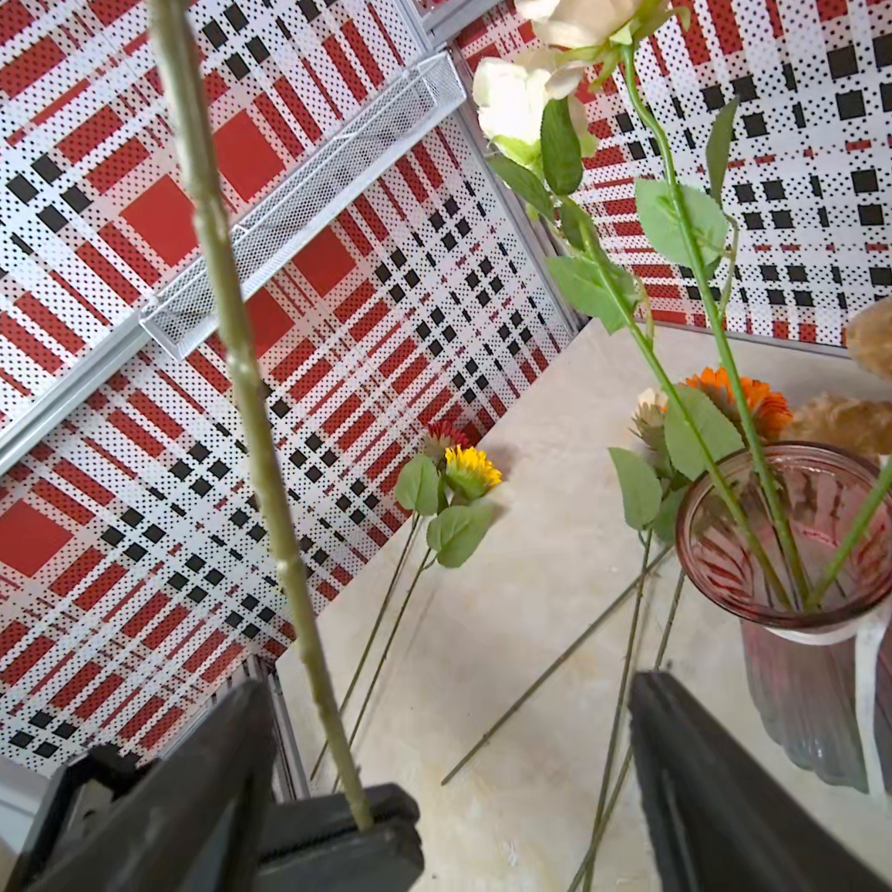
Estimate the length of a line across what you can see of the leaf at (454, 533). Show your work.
Real size ≈ 9.1 cm
Edges: (435, 553), (487, 502)
Size in the image = √((487 − 435)² + (553 − 502)²) = 73 px
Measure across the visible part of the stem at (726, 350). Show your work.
Real size ≈ 28.5 cm
Edges: (625, 46), (807, 591)
Size in the image = √((807 − 625)² + (591 − 46)²) = 575 px
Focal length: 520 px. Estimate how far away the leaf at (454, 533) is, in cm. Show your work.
Distance from the camera = focal length × real size / size in the image = 520 × 9.1 / 73 = 64.8 cm
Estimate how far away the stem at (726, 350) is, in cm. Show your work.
Distance from the camera = focal length × real size / size in the image = 520 × 28.5 / 575 = 25.8 cm
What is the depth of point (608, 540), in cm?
56.4
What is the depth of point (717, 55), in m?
0.462
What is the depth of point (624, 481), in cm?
57.5
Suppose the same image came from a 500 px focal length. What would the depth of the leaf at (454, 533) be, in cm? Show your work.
Distance from the camera = focal length × real size / size in the image = 500 × 9.1 / 73 = 62.3 cm
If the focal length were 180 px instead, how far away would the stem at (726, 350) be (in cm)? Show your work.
Distance from the camera = focal length × real size / size in the image = 180 × 28.5 / 575 = 8.9 cm
